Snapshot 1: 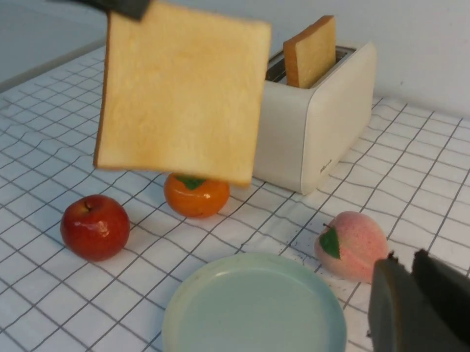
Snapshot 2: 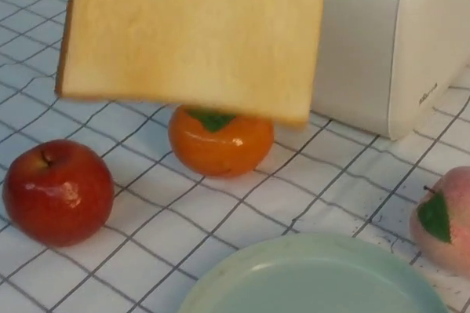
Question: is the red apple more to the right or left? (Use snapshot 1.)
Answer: left

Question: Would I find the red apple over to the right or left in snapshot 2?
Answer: left

